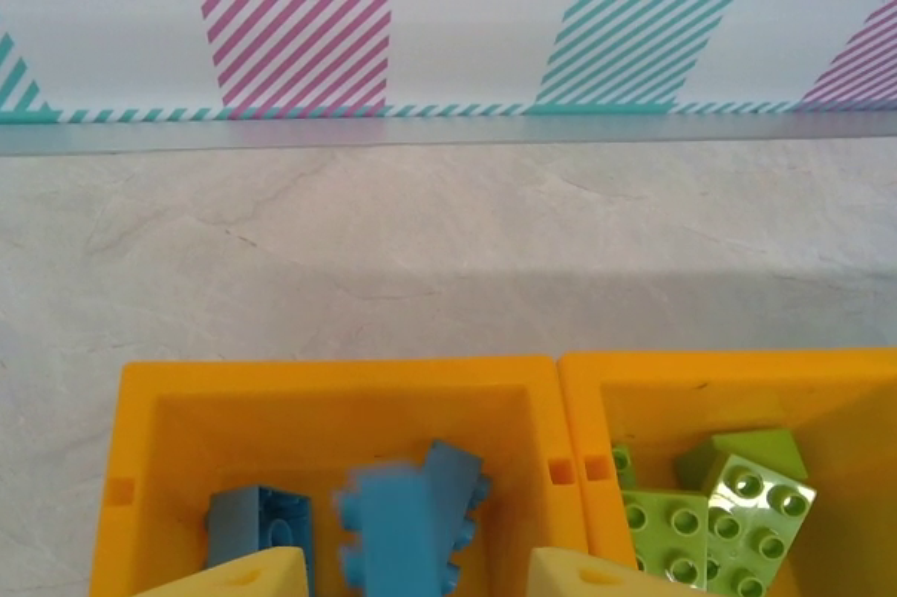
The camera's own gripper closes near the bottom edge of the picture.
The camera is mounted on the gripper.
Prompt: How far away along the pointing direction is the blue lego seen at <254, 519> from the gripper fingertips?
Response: Around 7.2 cm forward.

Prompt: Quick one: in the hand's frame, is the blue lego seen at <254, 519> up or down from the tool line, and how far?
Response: Move the gripper 5.1 cm down.

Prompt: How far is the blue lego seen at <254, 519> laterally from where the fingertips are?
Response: I'd say 5.0 cm left.

